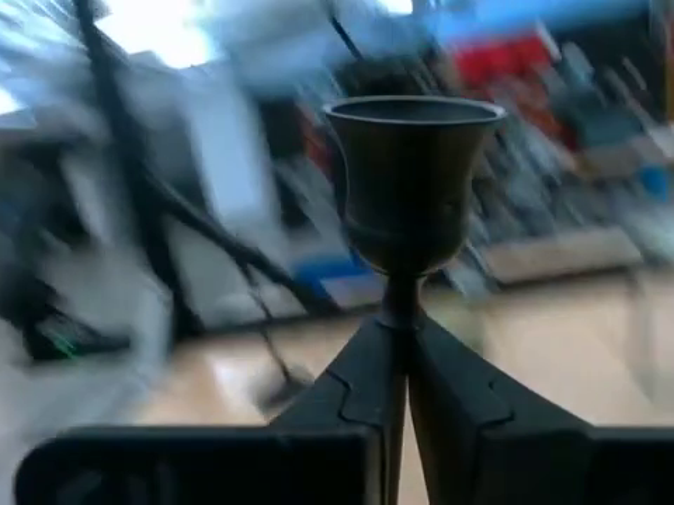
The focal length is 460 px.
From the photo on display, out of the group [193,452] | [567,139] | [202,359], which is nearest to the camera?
[193,452]

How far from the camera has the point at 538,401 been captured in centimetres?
6.3

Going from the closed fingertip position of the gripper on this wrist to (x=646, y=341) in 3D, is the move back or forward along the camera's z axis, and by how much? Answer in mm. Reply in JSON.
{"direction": "forward", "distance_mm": 366}

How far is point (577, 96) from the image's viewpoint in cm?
215.8

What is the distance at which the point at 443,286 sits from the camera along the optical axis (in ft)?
2.031

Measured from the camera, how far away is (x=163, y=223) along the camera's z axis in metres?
0.628

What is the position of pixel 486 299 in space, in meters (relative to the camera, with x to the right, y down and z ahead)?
(0.221, 0.070, 0.661)

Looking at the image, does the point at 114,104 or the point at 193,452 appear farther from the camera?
the point at 114,104

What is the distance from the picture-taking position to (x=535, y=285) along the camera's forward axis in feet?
2.271

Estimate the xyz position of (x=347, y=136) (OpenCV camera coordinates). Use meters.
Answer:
(0.002, -0.022, 0.086)

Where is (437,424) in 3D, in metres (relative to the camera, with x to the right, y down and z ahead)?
(0.017, 0.029, 0.074)

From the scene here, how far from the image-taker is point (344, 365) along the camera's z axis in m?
0.076

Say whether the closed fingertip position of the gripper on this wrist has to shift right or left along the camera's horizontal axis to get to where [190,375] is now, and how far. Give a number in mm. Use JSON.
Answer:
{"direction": "left", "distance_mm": 219}

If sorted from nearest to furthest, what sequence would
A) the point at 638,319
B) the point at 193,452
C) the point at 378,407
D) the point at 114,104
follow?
the point at 193,452 → the point at 378,407 → the point at 638,319 → the point at 114,104

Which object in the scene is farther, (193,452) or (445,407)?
(445,407)

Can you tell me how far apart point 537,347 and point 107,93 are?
0.620m

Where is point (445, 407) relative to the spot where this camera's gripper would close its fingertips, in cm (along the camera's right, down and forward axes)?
(0.3, 0.5, -3.9)

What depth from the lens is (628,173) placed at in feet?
6.958

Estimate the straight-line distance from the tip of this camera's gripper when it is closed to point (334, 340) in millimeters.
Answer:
537

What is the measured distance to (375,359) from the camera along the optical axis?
0.258ft

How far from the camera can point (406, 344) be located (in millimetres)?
91

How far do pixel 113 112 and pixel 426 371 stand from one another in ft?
2.072

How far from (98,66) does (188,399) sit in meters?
0.437

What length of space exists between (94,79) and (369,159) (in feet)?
2.043

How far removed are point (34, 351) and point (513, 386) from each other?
810 mm

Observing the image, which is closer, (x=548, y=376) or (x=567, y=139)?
(x=548, y=376)
